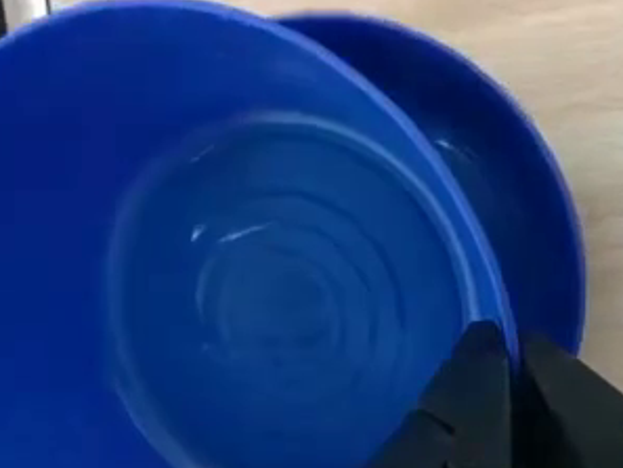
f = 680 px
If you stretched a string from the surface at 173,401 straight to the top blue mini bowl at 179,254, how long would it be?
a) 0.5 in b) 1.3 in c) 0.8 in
b
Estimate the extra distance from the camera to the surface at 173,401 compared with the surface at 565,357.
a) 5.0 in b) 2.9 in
b
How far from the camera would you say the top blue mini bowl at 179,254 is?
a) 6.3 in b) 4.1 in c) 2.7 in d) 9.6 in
a
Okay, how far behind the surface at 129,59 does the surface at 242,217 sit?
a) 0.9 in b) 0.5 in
a
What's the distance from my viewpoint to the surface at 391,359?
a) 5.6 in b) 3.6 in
a
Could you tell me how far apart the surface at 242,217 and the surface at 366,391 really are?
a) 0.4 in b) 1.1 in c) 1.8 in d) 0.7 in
c
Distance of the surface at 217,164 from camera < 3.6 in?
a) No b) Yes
a
